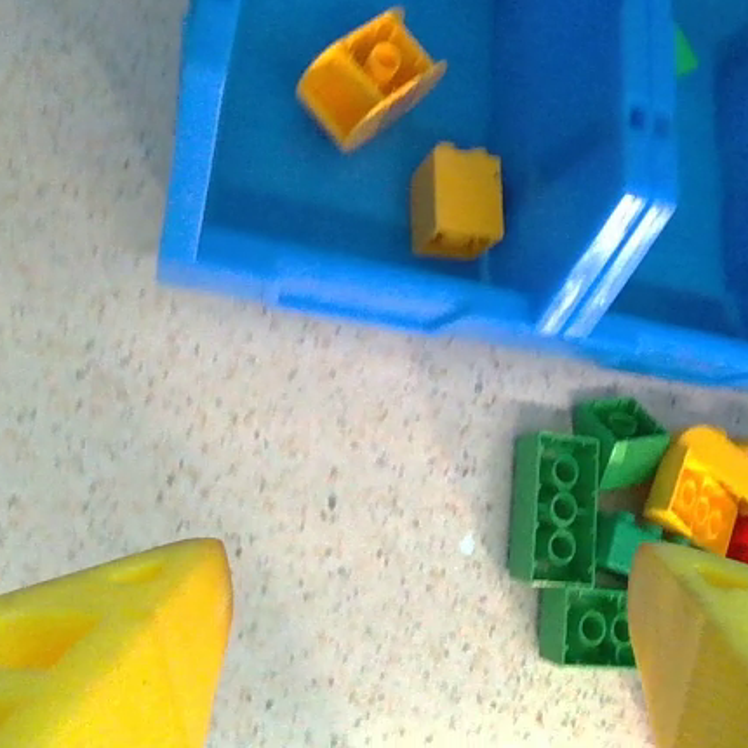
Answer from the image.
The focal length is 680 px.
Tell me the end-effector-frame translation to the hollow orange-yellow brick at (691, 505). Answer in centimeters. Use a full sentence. The TCP reaches the hollow orange-yellow brick at (691, 505) after a tool-frame translation of 12.0 centimeters right, 13.9 centimeters down and 17.3 centimeters forward.
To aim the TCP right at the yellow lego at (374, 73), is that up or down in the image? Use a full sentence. In the camera picture, the vertical way to aim at the yellow lego at (374, 73) is up.
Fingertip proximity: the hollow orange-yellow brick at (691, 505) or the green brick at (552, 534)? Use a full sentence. The jaws are nearer to one of the hollow orange-yellow brick at (691, 505) and the green brick at (552, 534), namely the green brick.
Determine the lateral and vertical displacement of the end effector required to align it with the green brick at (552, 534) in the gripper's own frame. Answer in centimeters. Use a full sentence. In the gripper's own frame, pointing the fingers straight at the green brick at (552, 534) calls for a shift of 5.3 centimeters right and 13.6 centimeters down.
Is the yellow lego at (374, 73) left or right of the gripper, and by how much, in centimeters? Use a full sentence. The off-center distance of the yellow lego at (374, 73) from the gripper centerline is 2.4 centimeters left.
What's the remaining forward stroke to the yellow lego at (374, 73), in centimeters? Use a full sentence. The yellow lego at (374, 73) lies ahead of the gripper tips, along the gripper axis, by 23.3 centimeters.
